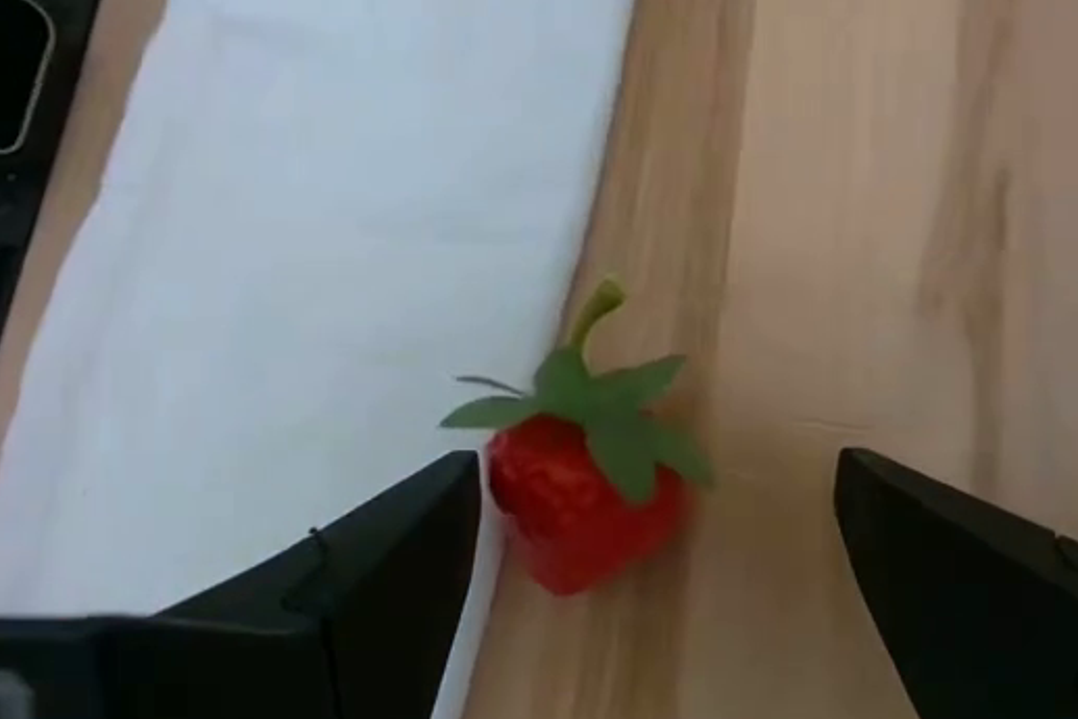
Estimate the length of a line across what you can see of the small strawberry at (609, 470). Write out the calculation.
True size ≈ 3.5 cm
Edge pixels: (540, 366), (659, 545)
Size in the image = √((659 - 540)² + (545 - 366)²) = 215 px
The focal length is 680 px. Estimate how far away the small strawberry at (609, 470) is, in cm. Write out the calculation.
Depth = focal length × true size / size in the image = 680 × 3.5 / 215 = 11.1 cm
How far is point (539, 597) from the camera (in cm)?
12.6
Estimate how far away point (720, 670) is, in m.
0.116
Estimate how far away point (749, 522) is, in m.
0.119
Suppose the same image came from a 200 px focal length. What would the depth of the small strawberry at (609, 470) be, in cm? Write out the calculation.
Depth = focal length × true size / size in the image = 200 × 3.5 / 215 = 3.3 cm
